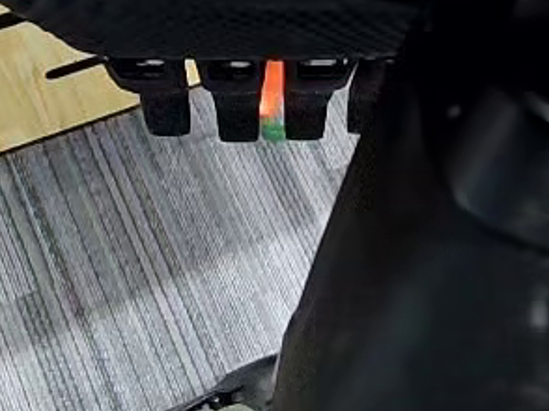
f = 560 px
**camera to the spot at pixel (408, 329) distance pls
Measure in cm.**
Maybe 5.9 cm.

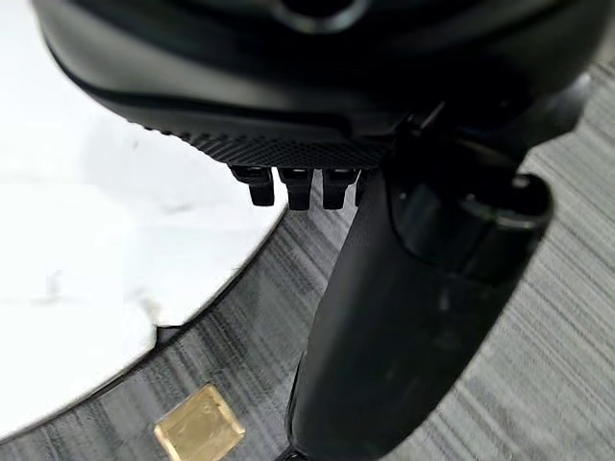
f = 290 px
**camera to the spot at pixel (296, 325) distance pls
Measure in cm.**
Maybe 63.1 cm.

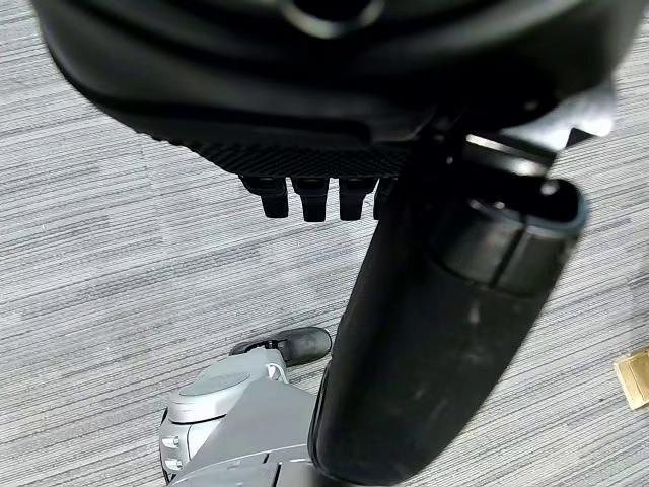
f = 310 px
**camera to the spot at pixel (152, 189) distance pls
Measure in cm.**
Maybe 60.5 cm.

